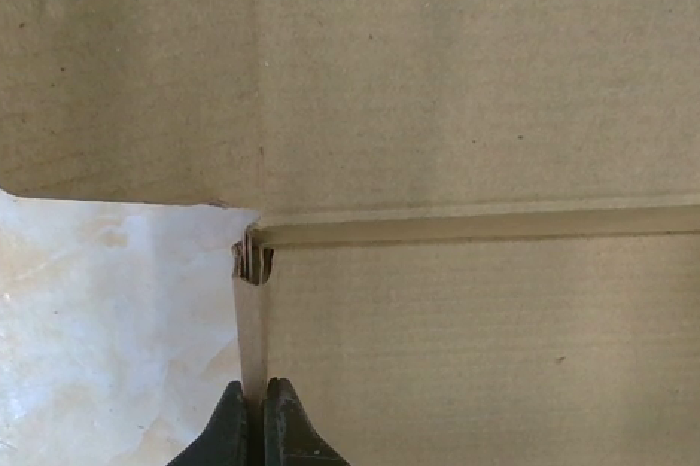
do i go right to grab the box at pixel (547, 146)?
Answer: yes
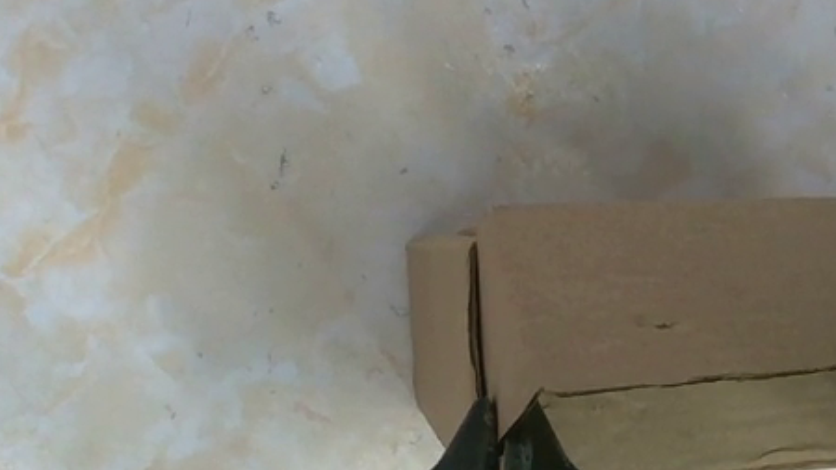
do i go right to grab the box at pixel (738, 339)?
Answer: yes
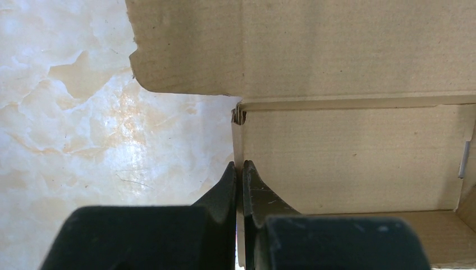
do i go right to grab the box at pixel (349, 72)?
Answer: yes
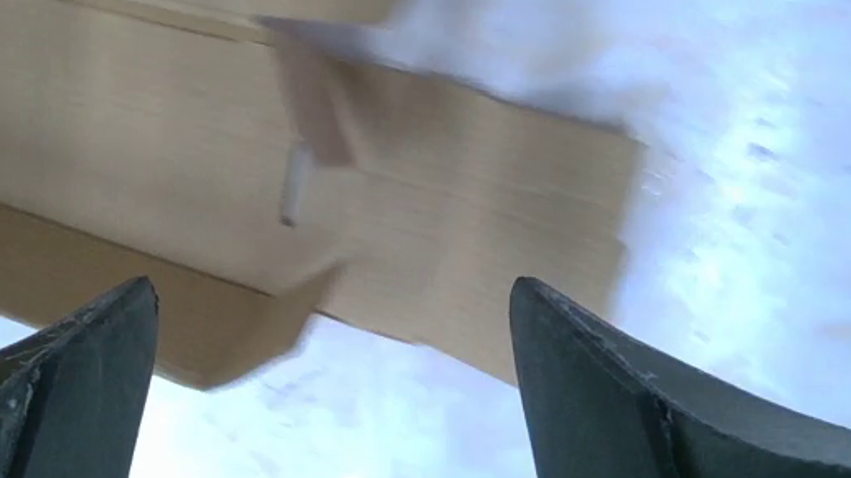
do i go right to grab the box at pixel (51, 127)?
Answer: no
